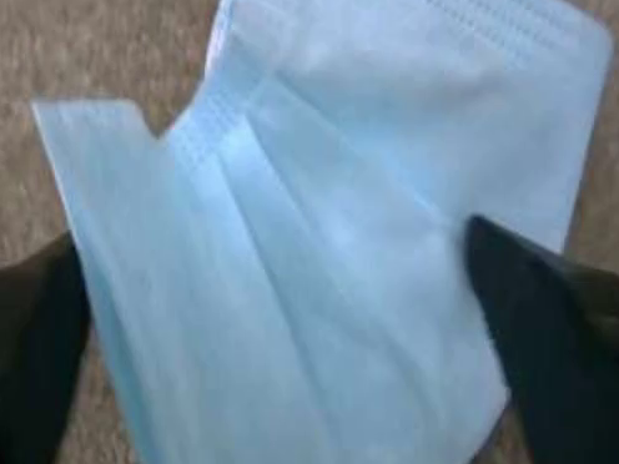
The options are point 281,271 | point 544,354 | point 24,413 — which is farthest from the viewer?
point 281,271

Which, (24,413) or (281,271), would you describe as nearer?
(24,413)

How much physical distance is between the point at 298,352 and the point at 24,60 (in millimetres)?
95

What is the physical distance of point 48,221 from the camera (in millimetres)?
144

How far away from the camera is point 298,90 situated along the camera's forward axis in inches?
5.78

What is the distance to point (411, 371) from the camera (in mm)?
132

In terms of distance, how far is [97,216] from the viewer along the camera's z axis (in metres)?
0.126

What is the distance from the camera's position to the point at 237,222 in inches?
5.59

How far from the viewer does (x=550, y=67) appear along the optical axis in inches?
5.51

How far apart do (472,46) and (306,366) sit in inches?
2.67

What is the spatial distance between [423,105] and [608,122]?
3.9 centimetres

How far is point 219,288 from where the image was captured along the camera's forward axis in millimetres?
134

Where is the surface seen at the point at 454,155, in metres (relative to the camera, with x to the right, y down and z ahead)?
(0.034, -0.014, 0.149)

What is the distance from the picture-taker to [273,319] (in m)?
0.134

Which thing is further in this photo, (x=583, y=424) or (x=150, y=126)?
(x=150, y=126)

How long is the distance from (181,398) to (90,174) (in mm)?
43

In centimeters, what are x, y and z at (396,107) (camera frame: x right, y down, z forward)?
(2.0, -2.3, 15.0)
